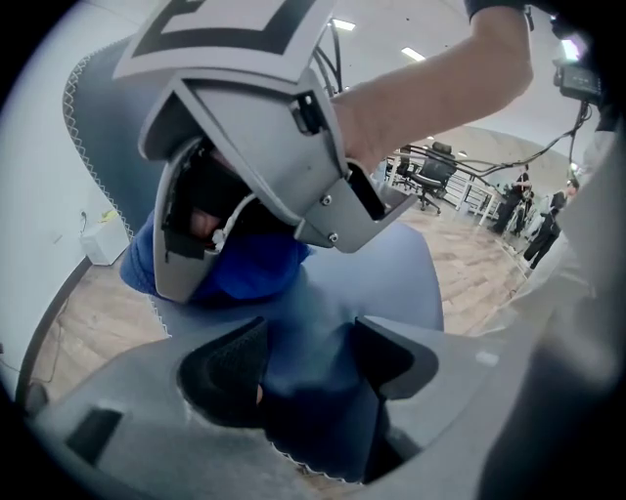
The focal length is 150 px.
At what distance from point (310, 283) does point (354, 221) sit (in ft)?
0.268

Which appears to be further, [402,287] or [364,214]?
[402,287]

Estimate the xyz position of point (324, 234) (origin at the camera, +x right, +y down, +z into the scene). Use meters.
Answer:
(0.008, -0.008, 0.104)

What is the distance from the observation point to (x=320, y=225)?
0.101 metres

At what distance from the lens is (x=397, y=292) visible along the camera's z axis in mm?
148

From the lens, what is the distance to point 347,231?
10.6 centimetres

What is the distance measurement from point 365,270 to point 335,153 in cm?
13.7

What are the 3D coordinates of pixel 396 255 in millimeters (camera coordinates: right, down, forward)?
(128, 14, 206)

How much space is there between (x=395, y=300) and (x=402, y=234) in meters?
0.175

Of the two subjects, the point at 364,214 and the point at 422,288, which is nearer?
the point at 364,214

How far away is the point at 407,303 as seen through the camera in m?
0.137

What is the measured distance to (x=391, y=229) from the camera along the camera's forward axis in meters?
0.276

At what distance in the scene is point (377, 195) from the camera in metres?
0.109

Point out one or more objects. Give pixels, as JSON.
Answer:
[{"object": "cloth", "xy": [235, 273]}]

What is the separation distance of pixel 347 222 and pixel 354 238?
0.014 meters

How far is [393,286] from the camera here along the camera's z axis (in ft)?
0.510

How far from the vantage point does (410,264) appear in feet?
0.633
